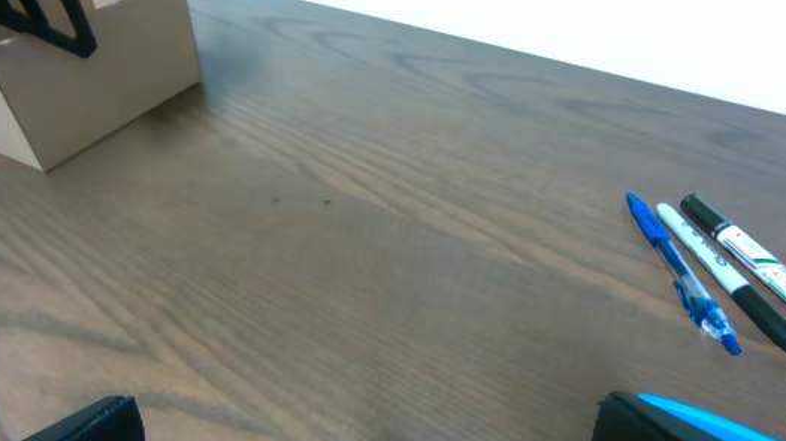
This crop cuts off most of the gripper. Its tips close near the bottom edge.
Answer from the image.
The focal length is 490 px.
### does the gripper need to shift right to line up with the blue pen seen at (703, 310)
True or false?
True.

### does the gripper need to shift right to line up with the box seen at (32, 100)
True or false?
False.

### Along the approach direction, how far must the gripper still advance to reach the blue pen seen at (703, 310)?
17.7 cm.

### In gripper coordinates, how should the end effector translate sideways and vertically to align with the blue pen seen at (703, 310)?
Right by 20.3 cm and down by 7.9 cm.

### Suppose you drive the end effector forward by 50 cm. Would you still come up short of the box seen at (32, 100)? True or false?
False.

